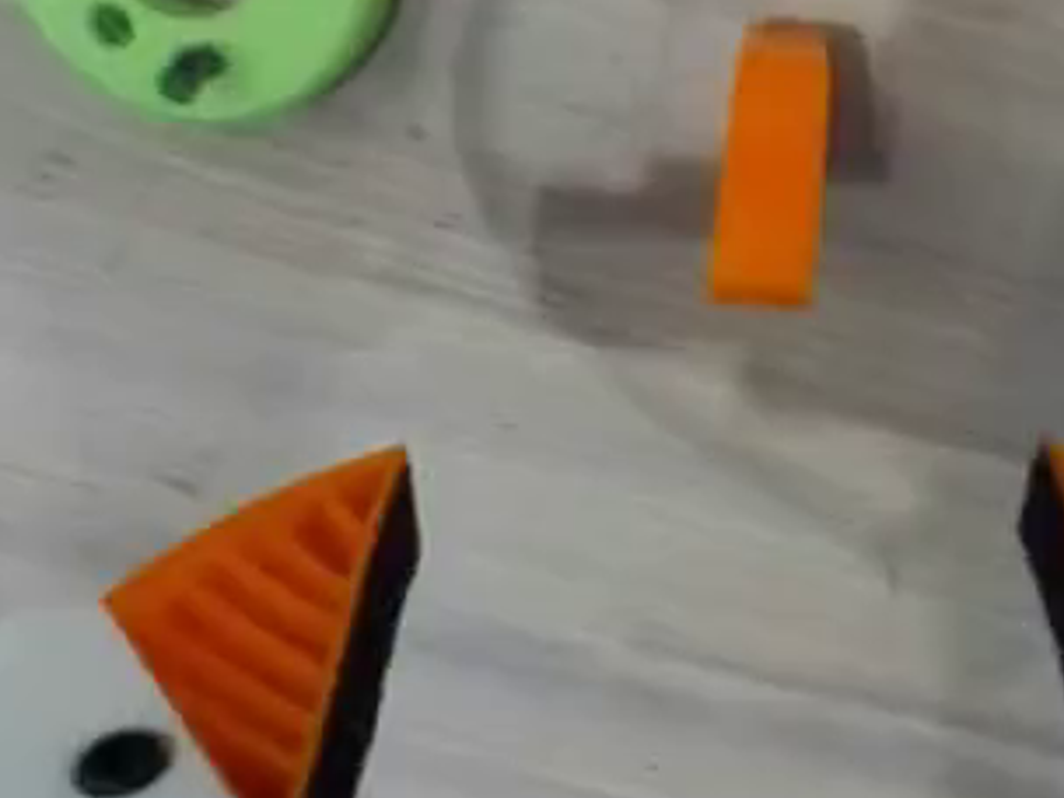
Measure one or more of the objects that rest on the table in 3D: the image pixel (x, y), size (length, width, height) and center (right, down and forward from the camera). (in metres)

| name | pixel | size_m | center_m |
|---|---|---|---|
| orange rectangular block | [768, 232] | [0.044, 0.020, 0.087] | [0.052, -0.055, 0.269] |

